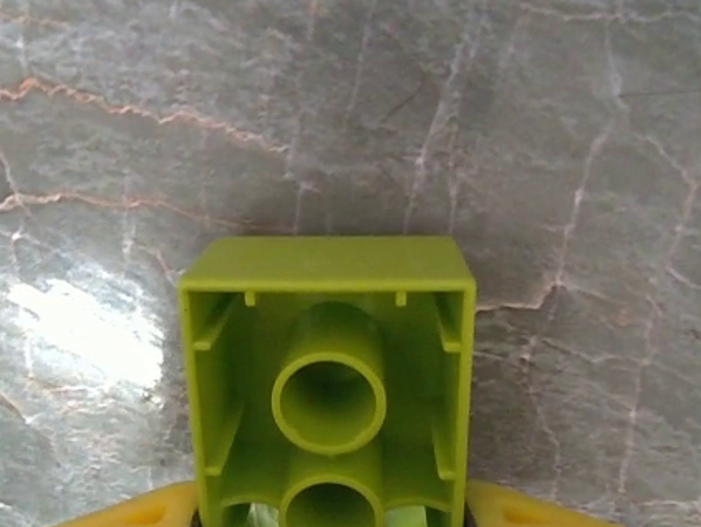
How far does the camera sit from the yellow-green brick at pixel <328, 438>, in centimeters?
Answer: approximately 8 cm
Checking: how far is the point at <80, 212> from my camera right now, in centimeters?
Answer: approximately 9 cm
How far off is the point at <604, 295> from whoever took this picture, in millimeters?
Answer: approximately 91 mm
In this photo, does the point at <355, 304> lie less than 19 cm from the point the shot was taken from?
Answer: yes
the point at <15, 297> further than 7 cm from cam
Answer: yes
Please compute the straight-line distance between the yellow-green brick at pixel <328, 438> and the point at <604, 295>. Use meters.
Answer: approximately 0.04 m
